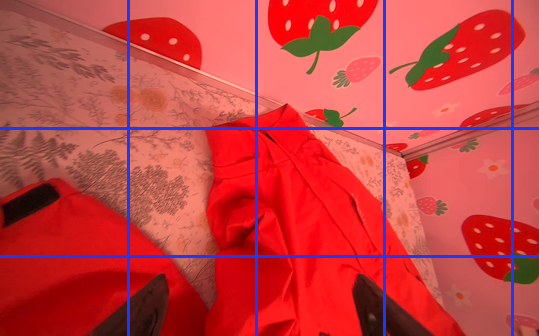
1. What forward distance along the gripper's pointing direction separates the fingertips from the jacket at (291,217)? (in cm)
17.2 cm
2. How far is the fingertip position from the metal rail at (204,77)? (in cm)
36.1 cm
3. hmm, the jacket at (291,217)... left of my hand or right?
right
